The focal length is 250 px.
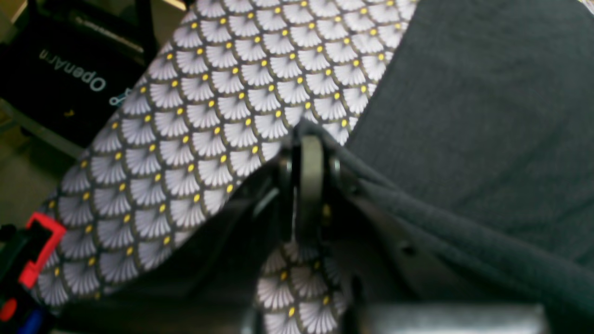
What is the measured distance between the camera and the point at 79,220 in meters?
0.21

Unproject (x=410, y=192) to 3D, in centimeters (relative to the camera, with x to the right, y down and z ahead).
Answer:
(9.3, 2.0, 21.7)

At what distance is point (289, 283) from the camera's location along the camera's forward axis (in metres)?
0.20

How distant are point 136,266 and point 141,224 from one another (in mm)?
32

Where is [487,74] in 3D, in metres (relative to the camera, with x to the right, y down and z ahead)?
(0.182, -0.093, 0.245)

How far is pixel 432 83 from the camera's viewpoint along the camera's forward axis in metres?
0.24

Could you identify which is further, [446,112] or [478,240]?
[446,112]

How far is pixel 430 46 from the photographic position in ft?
0.82

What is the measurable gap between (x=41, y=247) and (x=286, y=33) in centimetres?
28.0

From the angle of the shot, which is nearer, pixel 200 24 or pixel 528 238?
pixel 528 238

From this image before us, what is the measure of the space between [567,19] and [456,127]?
19.3 centimetres

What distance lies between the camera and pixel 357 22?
0.26 m

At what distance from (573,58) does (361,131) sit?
24.1 cm

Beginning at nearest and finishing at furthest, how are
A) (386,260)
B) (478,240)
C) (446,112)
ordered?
(386,260) < (478,240) < (446,112)

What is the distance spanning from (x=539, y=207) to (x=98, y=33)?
3.536 ft

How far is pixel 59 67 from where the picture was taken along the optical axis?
2.349 feet

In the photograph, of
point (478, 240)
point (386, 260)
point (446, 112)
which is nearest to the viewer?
point (386, 260)

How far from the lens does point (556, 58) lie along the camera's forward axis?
0.826 ft

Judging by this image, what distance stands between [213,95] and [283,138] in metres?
0.08

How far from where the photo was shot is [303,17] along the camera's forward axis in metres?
0.26

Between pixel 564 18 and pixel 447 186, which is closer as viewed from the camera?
pixel 447 186

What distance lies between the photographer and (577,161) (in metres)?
0.23

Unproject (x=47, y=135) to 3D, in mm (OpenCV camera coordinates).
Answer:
(-699, -92, 680)
